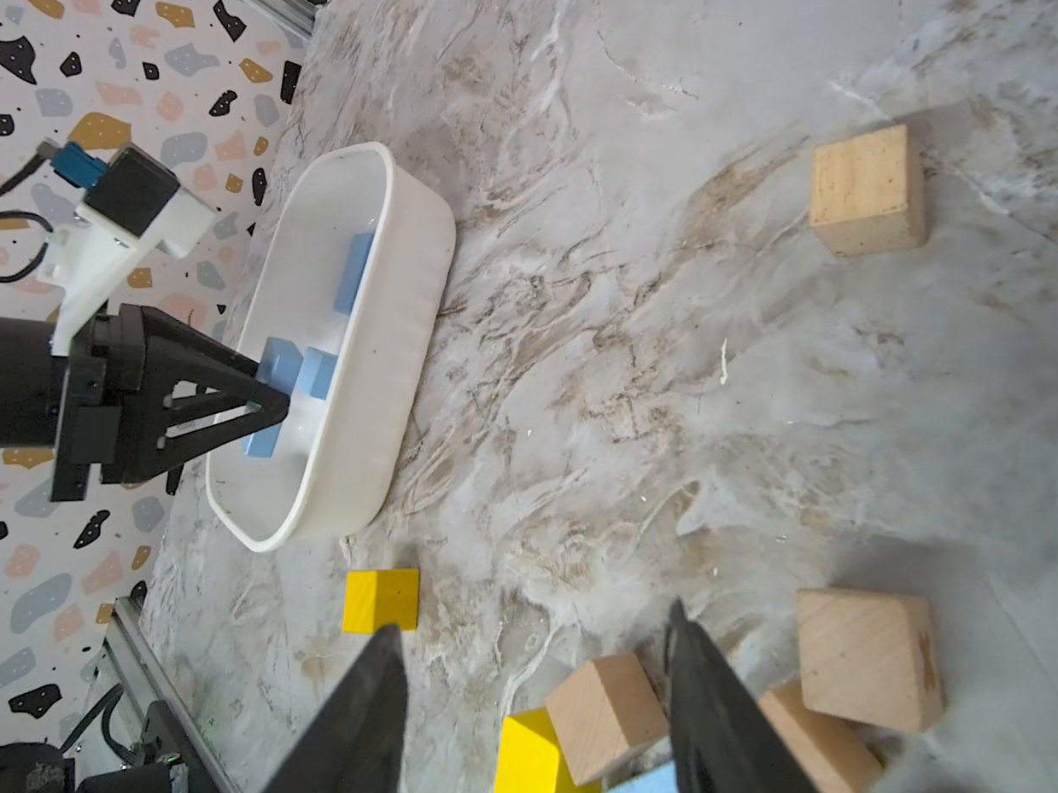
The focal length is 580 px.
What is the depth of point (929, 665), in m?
0.161
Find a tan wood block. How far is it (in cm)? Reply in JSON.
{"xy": [867, 634], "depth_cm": 15.9}
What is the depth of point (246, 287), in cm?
65.7
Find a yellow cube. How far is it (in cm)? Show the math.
Location: (382, 595)
Edge pixels: (346, 601), (417, 601)
Size in pixels = 417 − 346 = 71 px
Real size ≈ 3.9 cm
Depth = focal length × real size / size in pixels = 580 × 3.9 / 71 = 31.9 cm
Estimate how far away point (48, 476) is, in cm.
63.1
